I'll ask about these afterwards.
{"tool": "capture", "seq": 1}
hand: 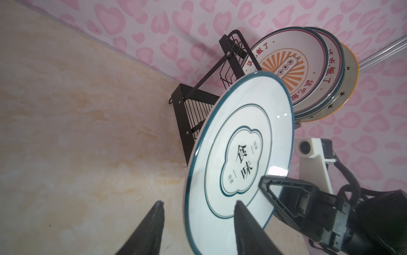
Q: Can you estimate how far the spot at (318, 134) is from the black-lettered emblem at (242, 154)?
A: 79.9 cm
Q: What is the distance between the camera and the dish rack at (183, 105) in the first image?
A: 40.7 cm
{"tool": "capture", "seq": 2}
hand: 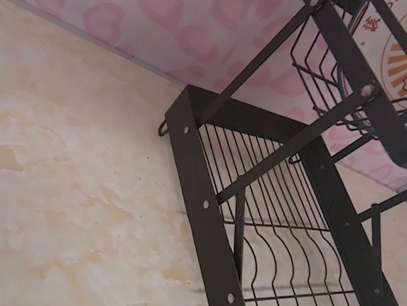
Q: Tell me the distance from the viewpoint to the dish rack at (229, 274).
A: 35.4 cm
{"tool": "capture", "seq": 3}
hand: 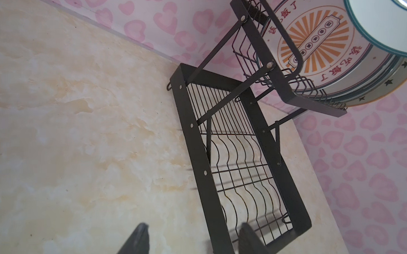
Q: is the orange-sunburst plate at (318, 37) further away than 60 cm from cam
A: No
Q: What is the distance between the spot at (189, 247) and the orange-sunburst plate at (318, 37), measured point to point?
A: 40.2 cm
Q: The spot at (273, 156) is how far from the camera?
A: 54.8 cm
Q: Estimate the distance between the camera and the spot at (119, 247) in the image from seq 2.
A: 37.2 cm
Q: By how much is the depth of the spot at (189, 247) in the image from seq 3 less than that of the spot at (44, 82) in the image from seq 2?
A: 9.5 cm
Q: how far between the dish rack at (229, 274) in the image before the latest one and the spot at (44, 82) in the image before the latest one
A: 29.0 cm
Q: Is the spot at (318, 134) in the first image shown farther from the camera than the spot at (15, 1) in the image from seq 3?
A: Yes
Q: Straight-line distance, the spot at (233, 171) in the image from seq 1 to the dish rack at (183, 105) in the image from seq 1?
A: 28.1 cm
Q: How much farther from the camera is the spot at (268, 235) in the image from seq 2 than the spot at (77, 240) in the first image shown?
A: 30.5 cm
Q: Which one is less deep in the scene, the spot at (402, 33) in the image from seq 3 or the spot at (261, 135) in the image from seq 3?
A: The spot at (402, 33) in the image from seq 3
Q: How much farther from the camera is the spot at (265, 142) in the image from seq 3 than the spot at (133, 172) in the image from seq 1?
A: 25.9 cm
